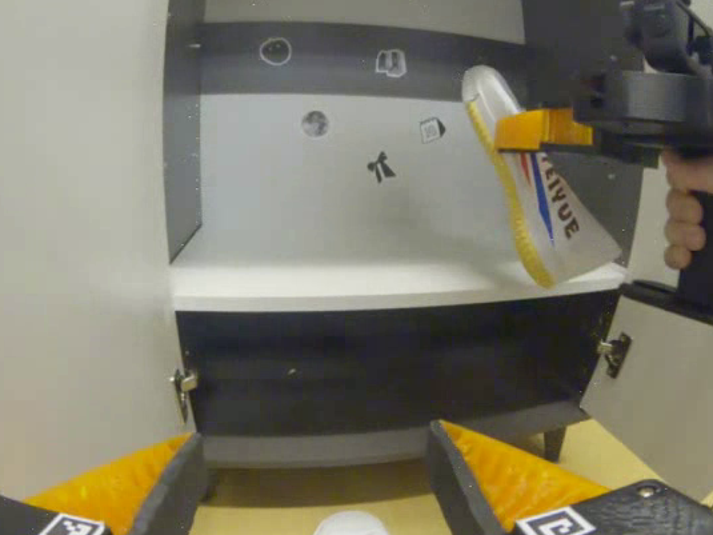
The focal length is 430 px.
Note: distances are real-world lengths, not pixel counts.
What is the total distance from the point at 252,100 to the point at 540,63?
0.45 m

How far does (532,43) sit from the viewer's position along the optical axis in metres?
0.56

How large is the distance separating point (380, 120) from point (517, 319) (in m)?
0.41

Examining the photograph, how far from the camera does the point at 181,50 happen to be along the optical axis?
0.38m

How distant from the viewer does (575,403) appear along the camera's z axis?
0.49m

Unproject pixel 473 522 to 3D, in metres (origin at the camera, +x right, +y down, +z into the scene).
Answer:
(0.034, 0.078, 0.093)

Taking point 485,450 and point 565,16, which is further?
point 565,16

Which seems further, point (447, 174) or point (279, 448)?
point (447, 174)

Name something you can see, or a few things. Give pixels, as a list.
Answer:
- shoe cabinet (369, 274)

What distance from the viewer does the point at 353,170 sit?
0.60 meters

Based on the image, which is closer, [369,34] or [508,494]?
[508,494]

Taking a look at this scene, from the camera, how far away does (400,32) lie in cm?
52.7

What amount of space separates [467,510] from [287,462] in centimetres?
36.7

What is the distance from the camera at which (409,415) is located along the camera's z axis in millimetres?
494

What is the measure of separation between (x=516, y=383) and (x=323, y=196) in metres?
0.41

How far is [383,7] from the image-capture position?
51.0cm

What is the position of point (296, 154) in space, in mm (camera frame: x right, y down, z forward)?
(-83, -181, 576)

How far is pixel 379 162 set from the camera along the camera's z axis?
0.60 metres
